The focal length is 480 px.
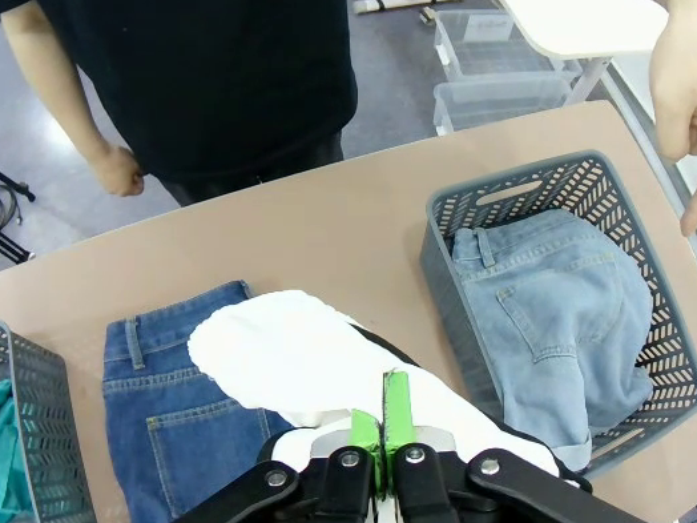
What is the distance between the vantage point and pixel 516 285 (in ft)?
1.542

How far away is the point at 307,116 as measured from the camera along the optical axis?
0.638 metres

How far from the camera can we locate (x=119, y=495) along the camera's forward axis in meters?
0.457

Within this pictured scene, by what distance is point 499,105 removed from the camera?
5.206 ft

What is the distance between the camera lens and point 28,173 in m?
1.546

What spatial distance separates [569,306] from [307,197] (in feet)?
1.081

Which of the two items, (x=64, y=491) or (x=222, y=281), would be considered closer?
(x=64, y=491)

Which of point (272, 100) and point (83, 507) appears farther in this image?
point (272, 100)

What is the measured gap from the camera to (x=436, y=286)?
1.673ft

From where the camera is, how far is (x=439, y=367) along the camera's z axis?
0.515m

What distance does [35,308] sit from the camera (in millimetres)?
525

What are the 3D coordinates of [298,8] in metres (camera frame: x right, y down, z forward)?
(-0.056, -0.274, 0.471)

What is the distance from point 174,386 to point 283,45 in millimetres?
394

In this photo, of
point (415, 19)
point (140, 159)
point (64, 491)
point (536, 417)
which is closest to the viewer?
point (536, 417)

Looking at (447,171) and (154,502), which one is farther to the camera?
(447,171)

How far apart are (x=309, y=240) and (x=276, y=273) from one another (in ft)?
0.182

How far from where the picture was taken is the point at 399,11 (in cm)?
183.5

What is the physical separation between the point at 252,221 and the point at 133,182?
10.30 inches

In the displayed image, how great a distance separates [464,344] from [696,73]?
0.322m

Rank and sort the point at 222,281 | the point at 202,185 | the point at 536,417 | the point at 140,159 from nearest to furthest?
1. the point at 536,417
2. the point at 222,281
3. the point at 140,159
4. the point at 202,185

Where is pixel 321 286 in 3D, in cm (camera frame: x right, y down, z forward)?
(-3.1, 2.9, 54.3)

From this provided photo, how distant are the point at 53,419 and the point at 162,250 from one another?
240 millimetres

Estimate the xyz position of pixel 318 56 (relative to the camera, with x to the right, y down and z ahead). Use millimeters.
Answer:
(-38, -249, 550)
